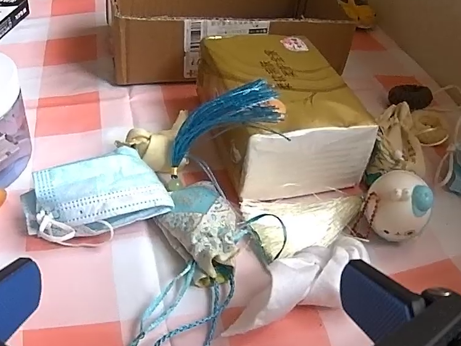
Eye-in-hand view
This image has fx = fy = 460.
From the camera's view, does putting your hand on the left side of the face mask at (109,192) and pushing move the face mask toward the white tissue?
Yes
If the image were rotated by 180 degrees, would the white tissue lie to the right or left of the face mask?
Left
Moving sideways, through which edge could the cardboard box at (150,30) leave the frame only after the longer trip: left or right?
Right
